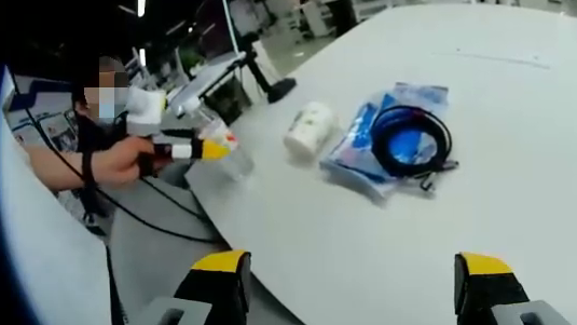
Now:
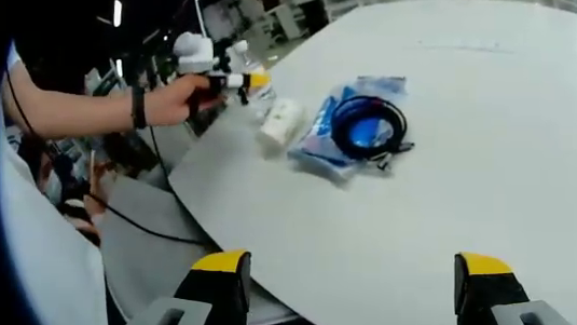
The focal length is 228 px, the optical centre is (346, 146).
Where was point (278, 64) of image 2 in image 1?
[306, 63]
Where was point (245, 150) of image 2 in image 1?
[271, 154]
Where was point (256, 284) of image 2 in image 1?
[276, 301]
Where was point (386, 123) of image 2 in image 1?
[429, 137]
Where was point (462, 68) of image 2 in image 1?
[503, 81]
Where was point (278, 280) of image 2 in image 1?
[305, 301]
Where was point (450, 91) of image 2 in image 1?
[492, 105]
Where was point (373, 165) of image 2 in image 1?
[415, 184]
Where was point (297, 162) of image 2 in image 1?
[330, 173]
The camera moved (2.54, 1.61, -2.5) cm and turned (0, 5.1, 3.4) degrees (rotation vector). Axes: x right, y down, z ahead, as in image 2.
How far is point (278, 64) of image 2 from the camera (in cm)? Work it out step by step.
In image 1: (306, 63)
Lens distortion: too large to triangulate
Depth: about 76.4 cm
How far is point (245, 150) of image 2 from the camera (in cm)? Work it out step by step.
In image 1: (271, 154)
Lens distortion: too large to triangulate
Depth: about 43.2 cm
